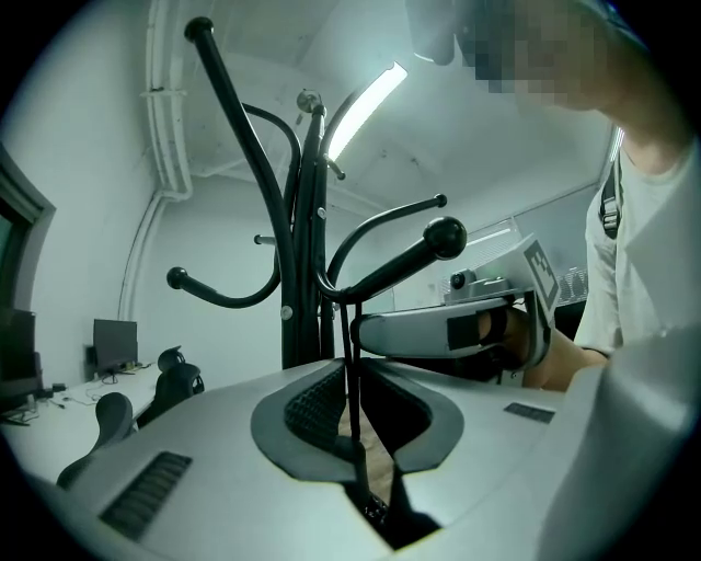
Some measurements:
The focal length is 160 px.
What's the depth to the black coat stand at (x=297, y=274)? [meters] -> Estimated at 0.144 m.
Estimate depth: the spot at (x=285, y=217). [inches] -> Estimated at 5.2 in.
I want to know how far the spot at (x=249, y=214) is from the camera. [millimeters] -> 2171 mm.
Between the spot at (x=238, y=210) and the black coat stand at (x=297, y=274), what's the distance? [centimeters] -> approx 272.3 cm
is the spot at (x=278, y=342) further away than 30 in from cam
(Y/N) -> Y
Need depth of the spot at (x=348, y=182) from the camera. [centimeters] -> About 275.4 cm from the camera.
